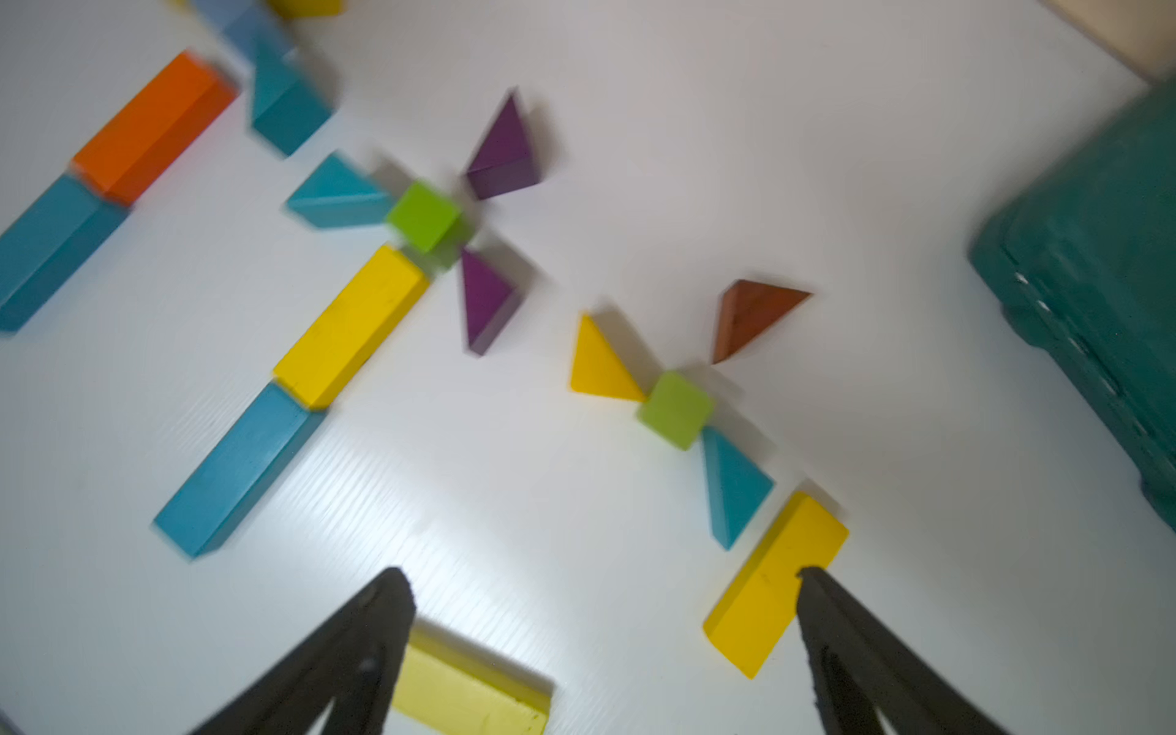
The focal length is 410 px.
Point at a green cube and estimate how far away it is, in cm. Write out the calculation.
Position in the image: (675, 411)
Endpoints: (652, 392), (702, 427)
Size in pixels = √((702 − 652)² + (427 − 392)²) = 61 px
Real size ≈ 3.1 cm
Depth = focal length × real size ÷ size in pixels = 410 × 3.1 ÷ 61 = 20.8 cm
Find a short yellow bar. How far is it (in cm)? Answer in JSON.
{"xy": [455, 693], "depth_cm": 21.0}
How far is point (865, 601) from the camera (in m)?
0.236
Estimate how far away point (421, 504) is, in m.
0.233
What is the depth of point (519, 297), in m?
0.241
